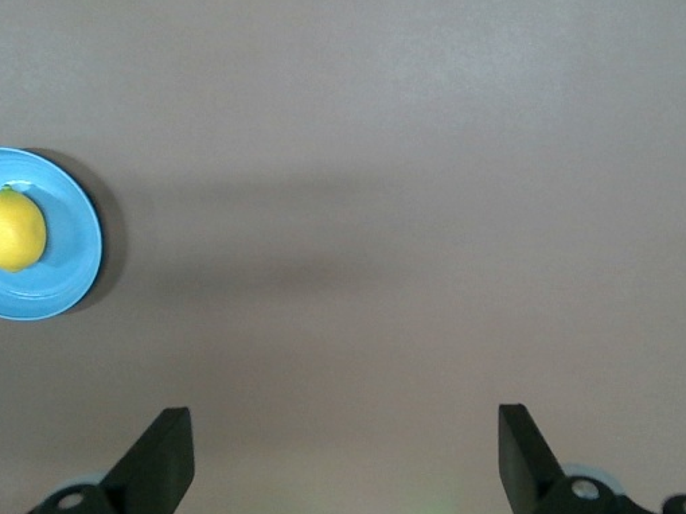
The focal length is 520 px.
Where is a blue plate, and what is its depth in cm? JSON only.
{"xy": [42, 291], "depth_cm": 59.6}
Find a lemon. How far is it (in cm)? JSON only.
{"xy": [8, 226], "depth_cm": 53.4}
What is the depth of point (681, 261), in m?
0.597
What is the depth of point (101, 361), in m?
0.628
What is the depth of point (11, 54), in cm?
55.5
